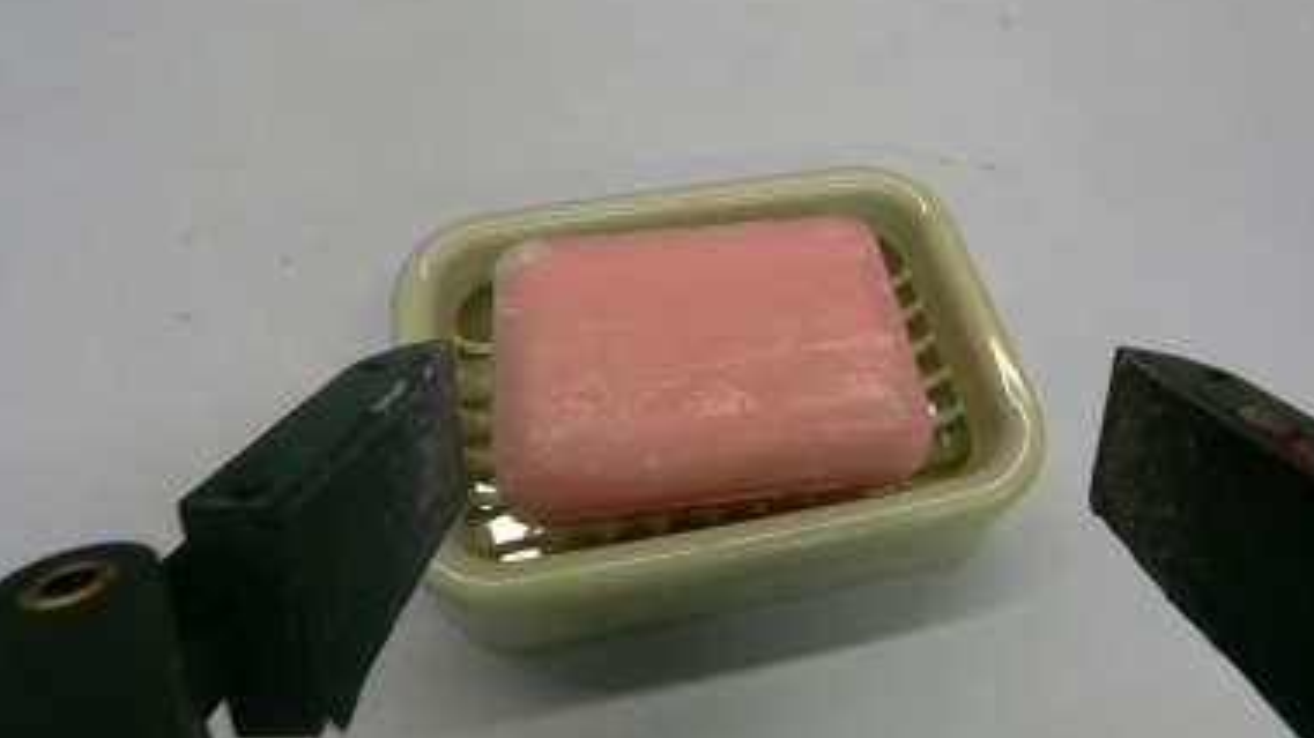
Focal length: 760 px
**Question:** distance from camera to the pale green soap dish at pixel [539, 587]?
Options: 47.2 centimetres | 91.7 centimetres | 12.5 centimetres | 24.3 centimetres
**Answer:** 12.5 centimetres

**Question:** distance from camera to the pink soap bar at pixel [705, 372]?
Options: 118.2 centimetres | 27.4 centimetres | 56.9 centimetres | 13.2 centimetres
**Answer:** 13.2 centimetres

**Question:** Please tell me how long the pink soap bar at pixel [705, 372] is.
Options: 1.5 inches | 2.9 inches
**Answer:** 2.9 inches

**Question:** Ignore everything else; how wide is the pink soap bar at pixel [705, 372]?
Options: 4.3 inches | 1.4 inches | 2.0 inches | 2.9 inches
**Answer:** 2.0 inches

